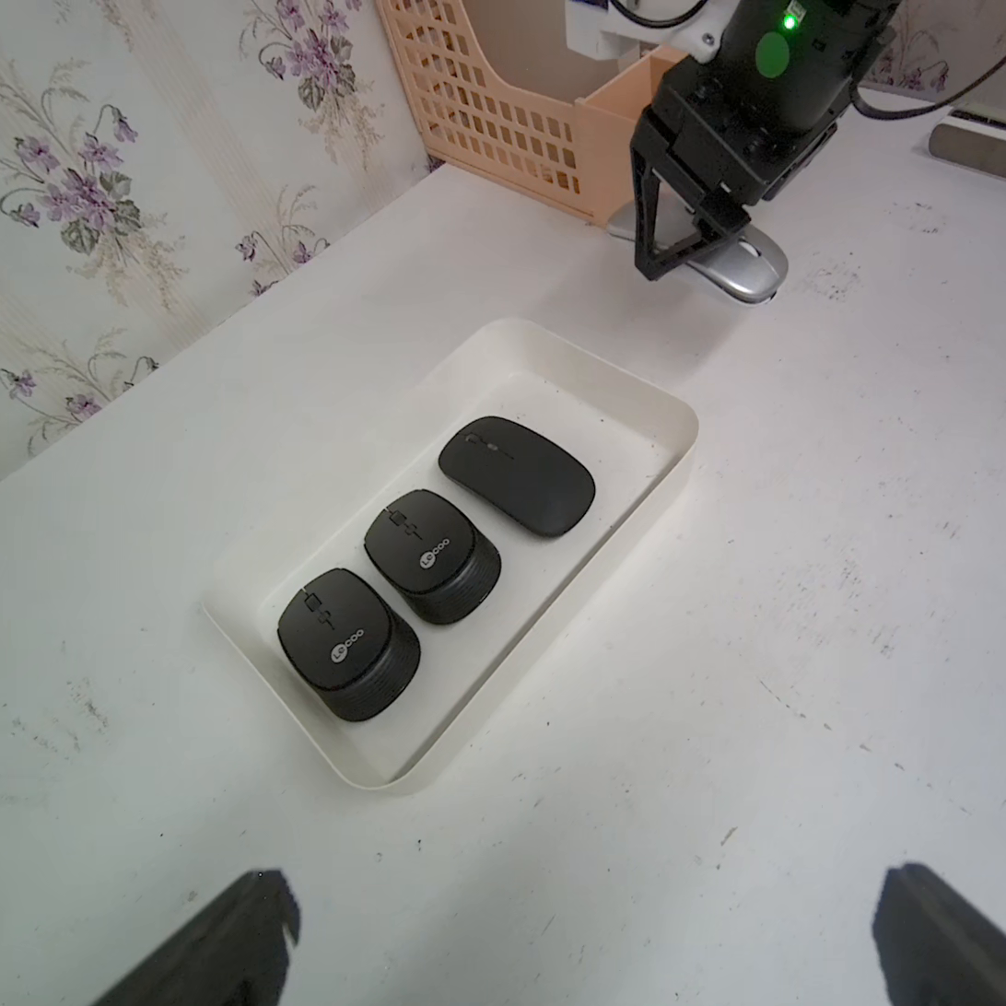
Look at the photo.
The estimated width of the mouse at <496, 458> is 5.6 centimetres.
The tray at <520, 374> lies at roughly 46.7 centimetres from the camera.
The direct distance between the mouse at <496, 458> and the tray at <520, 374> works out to 9.6 centimetres.
